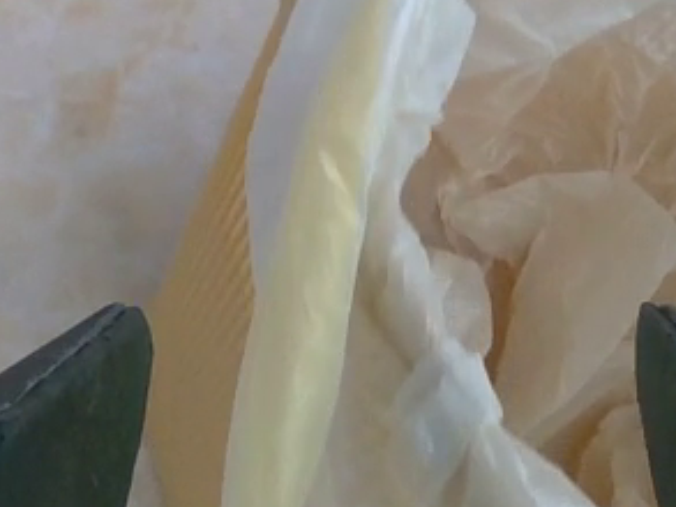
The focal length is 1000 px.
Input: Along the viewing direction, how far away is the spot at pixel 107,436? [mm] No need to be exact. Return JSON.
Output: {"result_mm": 130}
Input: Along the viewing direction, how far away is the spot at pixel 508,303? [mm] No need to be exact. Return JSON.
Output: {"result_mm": 432}
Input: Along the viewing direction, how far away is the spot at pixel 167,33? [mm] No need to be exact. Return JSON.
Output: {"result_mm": 564}
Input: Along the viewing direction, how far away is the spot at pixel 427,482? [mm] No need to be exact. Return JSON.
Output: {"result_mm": 195}
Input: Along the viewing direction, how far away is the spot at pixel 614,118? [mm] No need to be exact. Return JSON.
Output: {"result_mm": 403}
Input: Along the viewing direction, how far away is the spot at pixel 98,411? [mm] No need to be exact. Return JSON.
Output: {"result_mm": 127}
